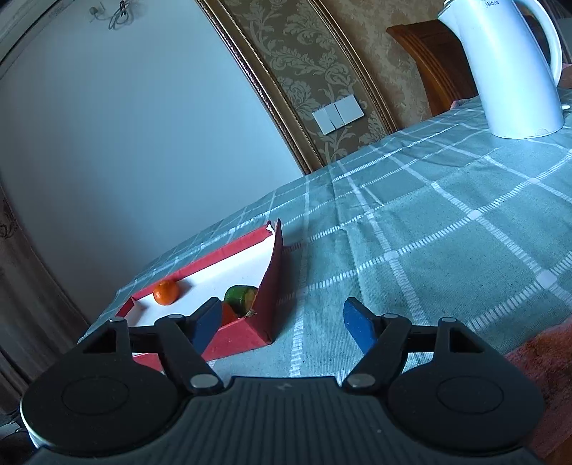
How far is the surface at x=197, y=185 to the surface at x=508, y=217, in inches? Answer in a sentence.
Going straight from the surface at x=197, y=185 to the surface at x=508, y=217 covers 36.9 inches.
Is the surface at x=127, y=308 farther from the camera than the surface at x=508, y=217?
Yes
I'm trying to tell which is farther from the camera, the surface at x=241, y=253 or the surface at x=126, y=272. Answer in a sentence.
When the surface at x=241, y=253 and the surface at x=126, y=272 are compared by camera distance, the farther is the surface at x=126, y=272.
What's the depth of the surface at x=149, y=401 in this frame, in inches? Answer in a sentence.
From the look of it, the surface at x=149, y=401 is 1.8 inches from the camera.
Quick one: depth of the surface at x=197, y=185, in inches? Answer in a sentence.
The camera is separated from the surface at x=197, y=185 by 36.8 inches.
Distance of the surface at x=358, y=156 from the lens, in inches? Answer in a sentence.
The image puts the surface at x=358, y=156 at a depth of 23.0 inches.
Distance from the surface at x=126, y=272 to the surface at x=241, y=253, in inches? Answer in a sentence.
A string stretched from the surface at x=241, y=253 to the surface at x=126, y=272 would measure 34.3 inches.
